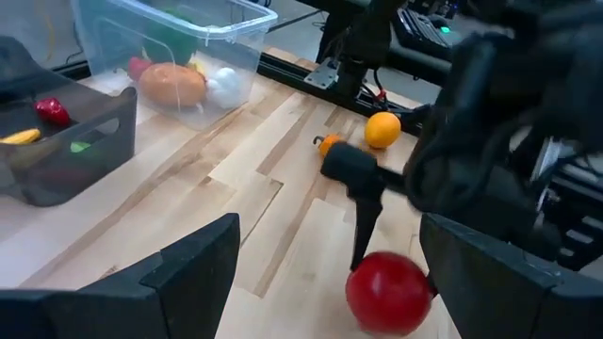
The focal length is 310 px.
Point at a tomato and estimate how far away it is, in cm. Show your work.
Location: (388, 291)
Opposite edges: (347, 283), (429, 304)
Size in the image = sqrt((429 - 347)**2 + (304 - 283)**2) = 85 px
Real size ~ 6.6 cm
Depth = focal length * real size / size in the image = 310 * 6.6 / 85 = 24.1 cm
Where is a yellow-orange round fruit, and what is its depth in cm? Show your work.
Location: (382, 128)
Opposite edges: (382, 112), (382, 148)
Size in the image = 148 - 112 = 36 px
Real size ~ 6.0 cm
Depth = focal length * real size / size in the image = 310 * 6.0 / 36 = 51.7 cm
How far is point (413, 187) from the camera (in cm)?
23.0
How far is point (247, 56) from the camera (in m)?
0.453
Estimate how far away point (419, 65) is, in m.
0.847
